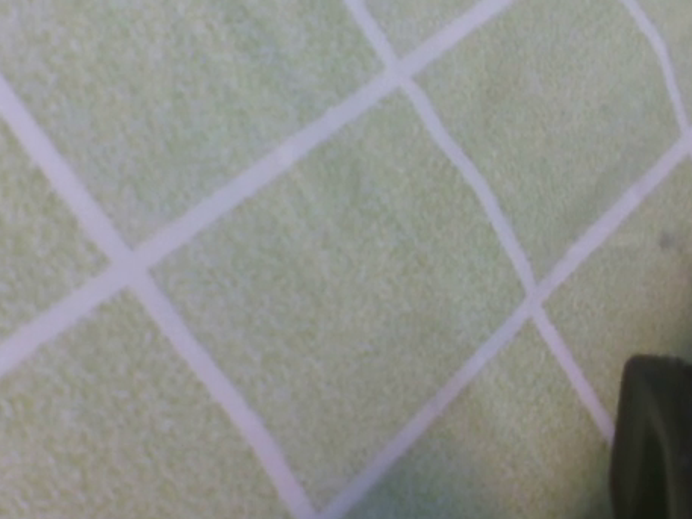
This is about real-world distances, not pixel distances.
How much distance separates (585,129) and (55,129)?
0.269ft

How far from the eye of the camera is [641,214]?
149 mm

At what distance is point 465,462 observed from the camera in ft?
0.410

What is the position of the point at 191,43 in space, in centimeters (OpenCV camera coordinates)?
(-1.9, -2.6, 11.1)

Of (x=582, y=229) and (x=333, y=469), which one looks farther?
(x=582, y=229)

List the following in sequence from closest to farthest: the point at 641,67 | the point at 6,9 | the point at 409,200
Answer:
1. the point at 6,9
2. the point at 409,200
3. the point at 641,67

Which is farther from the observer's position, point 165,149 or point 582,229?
point 582,229

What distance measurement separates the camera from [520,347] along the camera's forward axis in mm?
132

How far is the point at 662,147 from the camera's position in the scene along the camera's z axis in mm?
153

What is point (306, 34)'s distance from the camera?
0.390 ft

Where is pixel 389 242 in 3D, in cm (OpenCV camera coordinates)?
(0.6, -0.2, 12.1)

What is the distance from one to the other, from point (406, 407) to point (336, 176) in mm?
32

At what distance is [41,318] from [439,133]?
0.196 ft

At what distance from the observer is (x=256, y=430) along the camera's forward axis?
108mm

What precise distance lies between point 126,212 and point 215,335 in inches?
0.69

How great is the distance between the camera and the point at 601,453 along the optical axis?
0.456 ft

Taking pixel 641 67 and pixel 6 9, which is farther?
pixel 641 67

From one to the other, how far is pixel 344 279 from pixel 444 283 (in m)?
0.016

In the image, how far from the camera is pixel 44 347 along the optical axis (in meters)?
0.098

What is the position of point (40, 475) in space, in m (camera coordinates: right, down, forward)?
(-0.032, 0.022, 0.096)

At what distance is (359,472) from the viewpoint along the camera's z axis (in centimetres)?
11.6

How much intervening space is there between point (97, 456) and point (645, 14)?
4.49 inches

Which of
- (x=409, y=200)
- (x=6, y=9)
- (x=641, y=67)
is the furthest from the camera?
(x=641, y=67)
